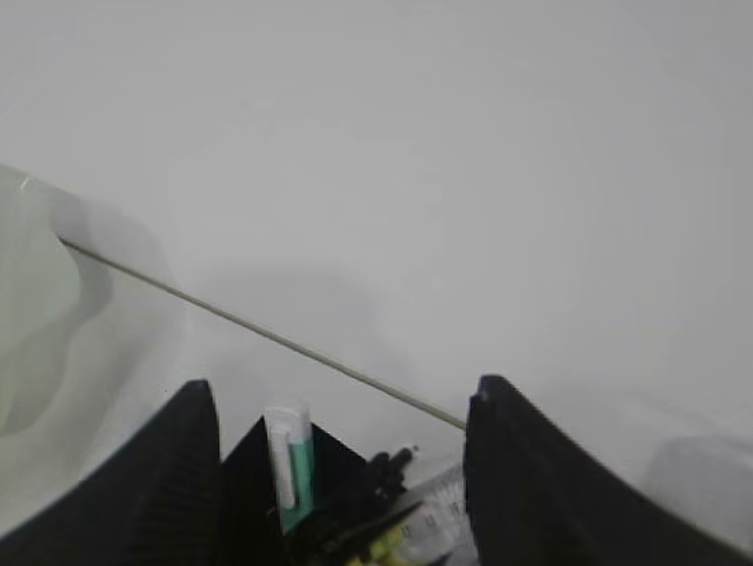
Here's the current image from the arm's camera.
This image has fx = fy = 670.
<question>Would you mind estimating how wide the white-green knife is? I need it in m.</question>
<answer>0.013 metres, roughly.</answer>
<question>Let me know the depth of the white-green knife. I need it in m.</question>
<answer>Somewhere near 0.224 metres.</answer>
